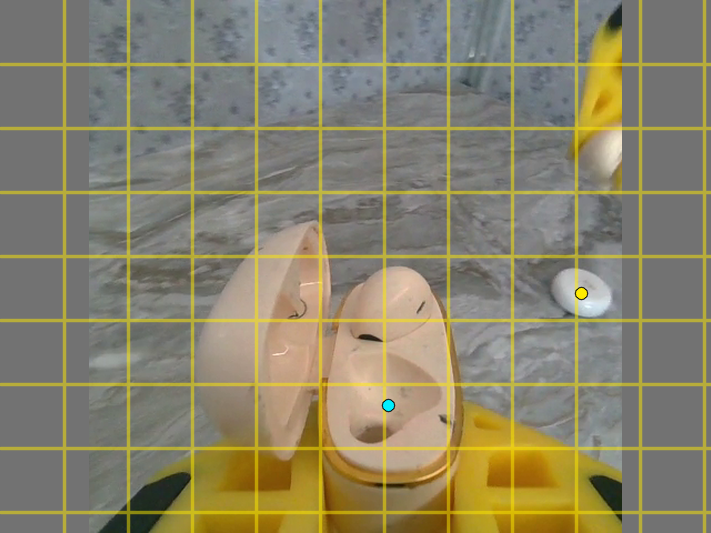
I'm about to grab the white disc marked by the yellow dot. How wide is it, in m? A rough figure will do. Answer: around 0.05 m
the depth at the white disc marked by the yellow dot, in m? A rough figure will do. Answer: around 0.37 m
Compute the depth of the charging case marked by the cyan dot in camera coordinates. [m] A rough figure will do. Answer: around 0.07 m
